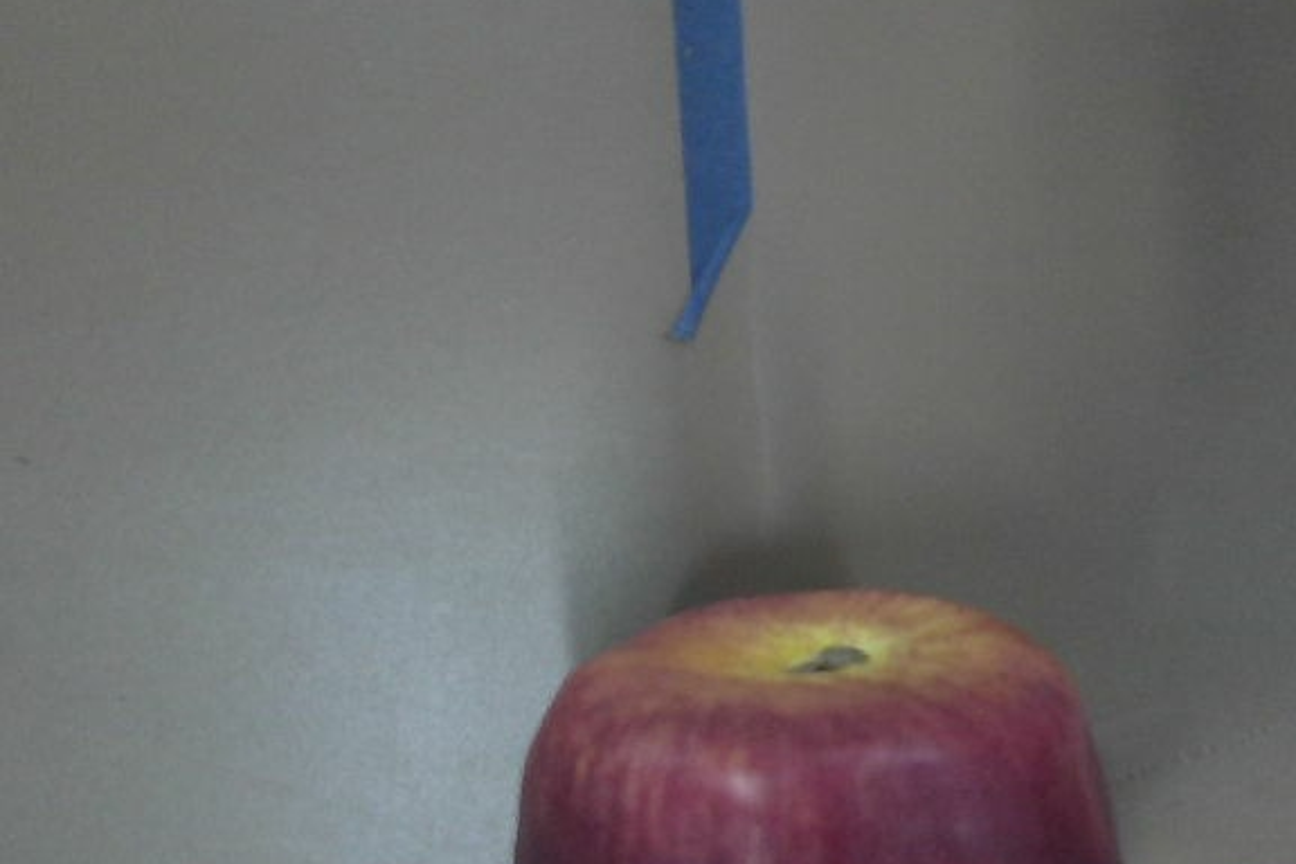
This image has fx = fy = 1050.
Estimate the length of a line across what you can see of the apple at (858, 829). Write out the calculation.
True span: about 8.3 cm
Opposite edges: (518, 829), (1112, 829)
Span in the image = 1112 - 518 = 594 px
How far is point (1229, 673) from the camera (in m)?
0.17
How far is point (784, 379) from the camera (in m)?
0.16
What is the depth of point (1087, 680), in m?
0.17
